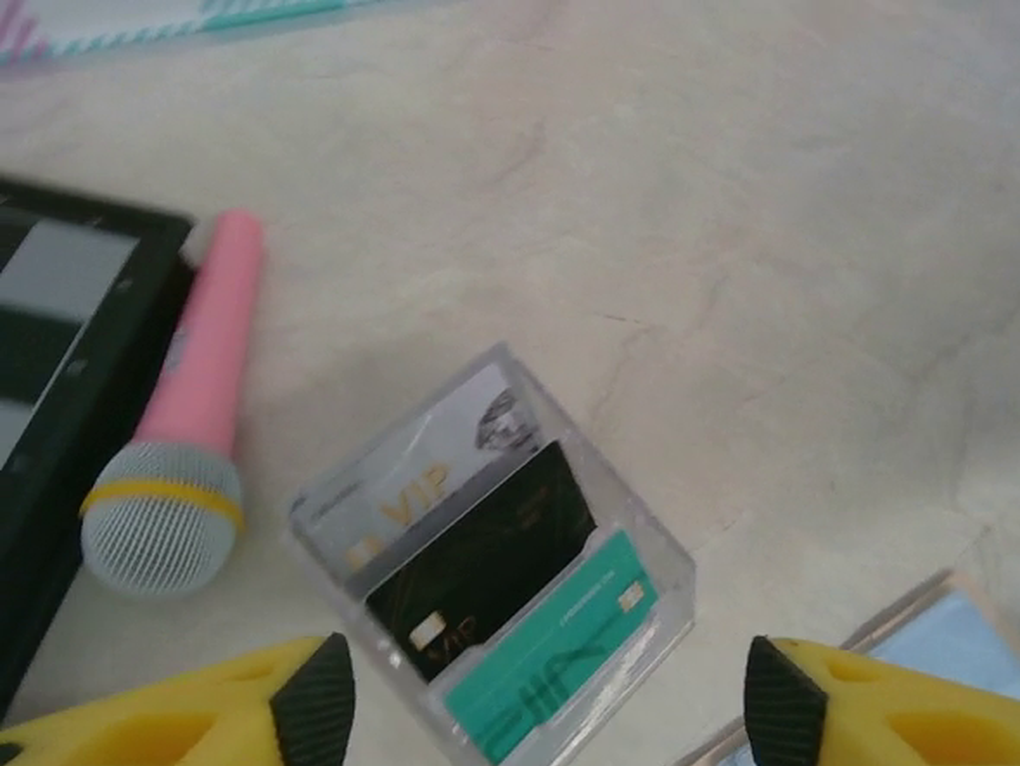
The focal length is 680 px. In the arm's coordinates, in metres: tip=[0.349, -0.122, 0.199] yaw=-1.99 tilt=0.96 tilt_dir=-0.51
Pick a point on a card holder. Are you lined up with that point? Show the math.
Card holder: pixel (516, 704)
Spot straight below the gripper: (489, 740)
Gap right in the picture ~ 0.008 m
Gap up in the picture ~ 0.011 m
Picture right, in the arm's axes = (cos(yaw), sin(yaw)) = (cos(-1.99), sin(-1.99)) = (-0.407, -0.913)
Picture up, in the arm's axes = (-sin(yaw), cos(yaw)) = (0.913, -0.407)
Move = gap right * picture right + gap up * picture up = 0.008 * (-0.407, -0.913) + 0.011 * (0.913, -0.407) = (0.007, -0.012) m
New position = tip + move = (0.349, -0.122) + (0.007, -0.012) = (0.356, -0.134) m
Distance to move = sqrt(0.007**2 + (-0.012)**2) = 0.014 m
Lined up (within 0.02 m)? 0.014 < 0.02, so yes
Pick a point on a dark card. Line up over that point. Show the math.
Dark card: pixel (471, 580)
Spot straight below the gripper: (489, 740)
Gap right in the picture ~ -0.009 m
Gap up in the picture ~ 0.049 m
Picture right, in the arm's axes = (cos(yaw), sin(yaw)) = (cos(-1.99), sin(-1.99)) = (-0.407, -0.913)
Picture up, in the arm's axes = (-sin(yaw), cos(yaw)) = (0.913, -0.407)
Move = gap right * picture right + gap up * picture up = -0.009 * (-0.407, -0.913) + 0.049 * (0.913, -0.407) = (0.048, -0.012) m
New position = tip + move = (0.349, -0.122) + (0.048, -0.012) = (0.397, -0.134) m
Distance to move = sqrt(0.048**2 + (-0.012)**2) = 0.049 m
Already lined up (within 0.02 m)? 0.049 >= 0.02, so no
